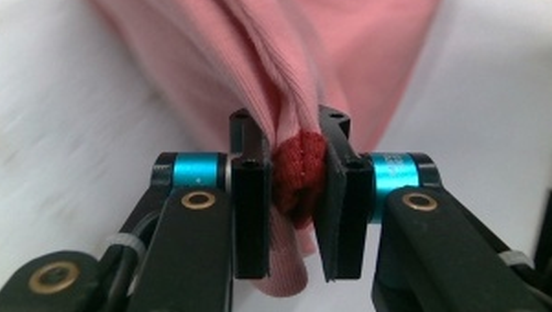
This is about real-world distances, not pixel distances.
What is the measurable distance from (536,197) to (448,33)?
4.72 inches

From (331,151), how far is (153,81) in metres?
0.129

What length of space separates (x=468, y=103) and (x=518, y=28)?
0.360 feet

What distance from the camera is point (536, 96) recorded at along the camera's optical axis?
0.864 ft

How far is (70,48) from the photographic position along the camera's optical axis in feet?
0.622

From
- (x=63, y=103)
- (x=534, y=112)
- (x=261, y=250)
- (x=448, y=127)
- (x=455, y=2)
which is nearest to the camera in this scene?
(x=261, y=250)

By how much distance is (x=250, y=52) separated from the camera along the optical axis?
0.098m

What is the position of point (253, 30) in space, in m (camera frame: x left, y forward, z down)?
(0.006, 0.097, -0.031)

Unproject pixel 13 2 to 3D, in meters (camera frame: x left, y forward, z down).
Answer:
(0.140, 0.198, -0.082)

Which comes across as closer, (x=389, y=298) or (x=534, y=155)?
(x=389, y=298)

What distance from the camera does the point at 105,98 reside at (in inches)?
7.03

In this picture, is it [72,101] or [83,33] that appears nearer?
[72,101]

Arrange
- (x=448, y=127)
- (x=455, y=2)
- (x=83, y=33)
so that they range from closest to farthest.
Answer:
(x=83, y=33) → (x=448, y=127) → (x=455, y=2)

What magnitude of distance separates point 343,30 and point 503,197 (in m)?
0.123

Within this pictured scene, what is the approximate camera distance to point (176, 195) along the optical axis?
71 mm

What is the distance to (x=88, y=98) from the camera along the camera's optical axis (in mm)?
176

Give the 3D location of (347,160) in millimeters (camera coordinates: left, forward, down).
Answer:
(-15, 84, 1)

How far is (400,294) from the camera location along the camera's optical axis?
0.074 meters

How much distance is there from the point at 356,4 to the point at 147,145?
0.529 ft

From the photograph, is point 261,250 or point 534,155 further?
point 534,155

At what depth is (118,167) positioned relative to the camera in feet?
0.529

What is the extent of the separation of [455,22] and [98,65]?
239 millimetres

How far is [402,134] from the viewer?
215mm
